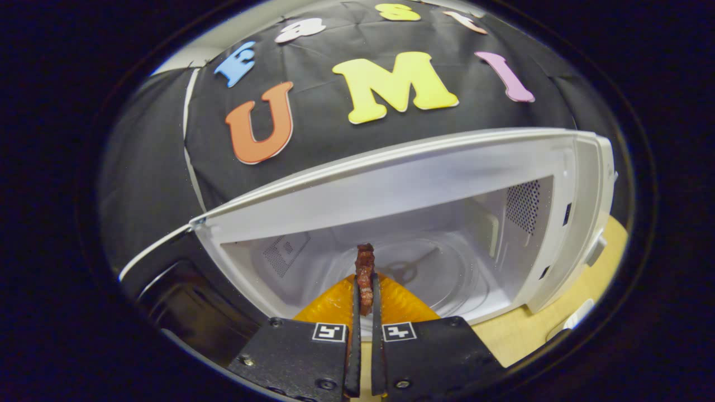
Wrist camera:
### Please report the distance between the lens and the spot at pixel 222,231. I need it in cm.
Somewhere near 10.4 centimetres.

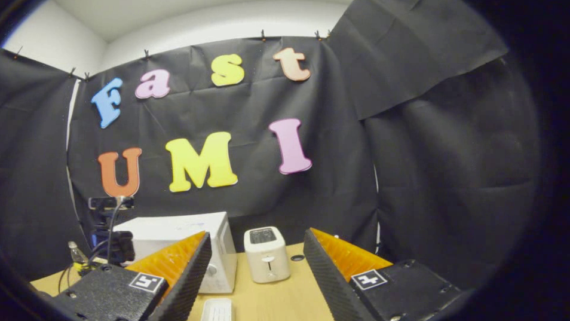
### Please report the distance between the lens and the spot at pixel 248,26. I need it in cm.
Somewhere near 104.8 centimetres.

